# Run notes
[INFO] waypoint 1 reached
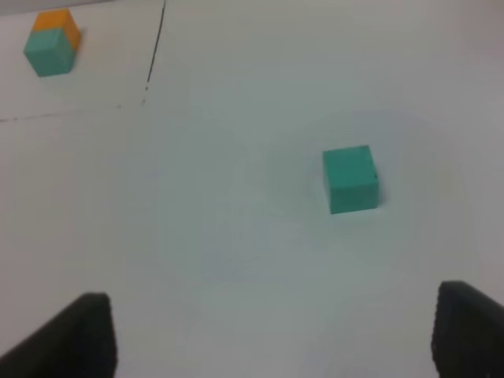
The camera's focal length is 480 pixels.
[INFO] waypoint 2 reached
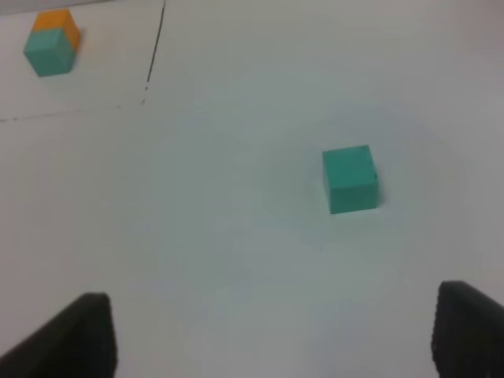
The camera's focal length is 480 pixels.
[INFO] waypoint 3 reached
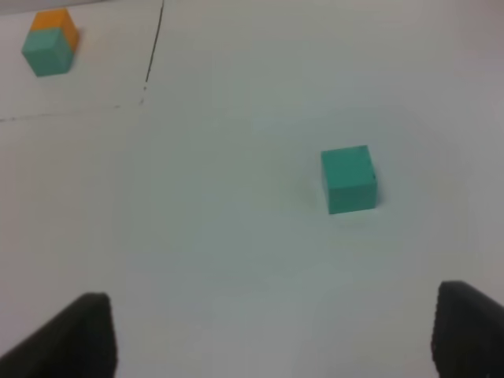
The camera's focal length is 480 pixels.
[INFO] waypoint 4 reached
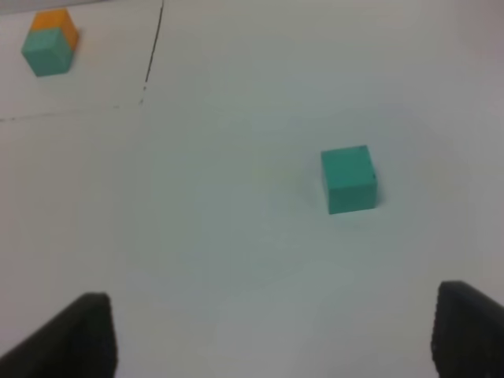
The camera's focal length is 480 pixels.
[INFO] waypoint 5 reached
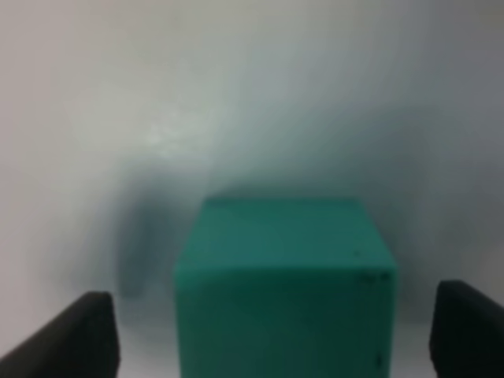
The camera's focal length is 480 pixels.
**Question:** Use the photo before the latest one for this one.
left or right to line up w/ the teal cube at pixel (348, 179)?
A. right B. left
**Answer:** A.

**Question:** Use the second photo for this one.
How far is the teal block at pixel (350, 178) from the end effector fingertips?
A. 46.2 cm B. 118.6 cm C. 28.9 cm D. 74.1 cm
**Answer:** C.

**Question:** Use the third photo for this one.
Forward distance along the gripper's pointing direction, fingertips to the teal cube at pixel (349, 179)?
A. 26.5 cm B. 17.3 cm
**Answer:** A.

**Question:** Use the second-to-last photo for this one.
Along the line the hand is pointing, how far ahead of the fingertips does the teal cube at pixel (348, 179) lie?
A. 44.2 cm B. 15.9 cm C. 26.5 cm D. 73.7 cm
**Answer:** C.

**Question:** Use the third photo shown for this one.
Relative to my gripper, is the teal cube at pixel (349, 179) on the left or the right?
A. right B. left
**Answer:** A.

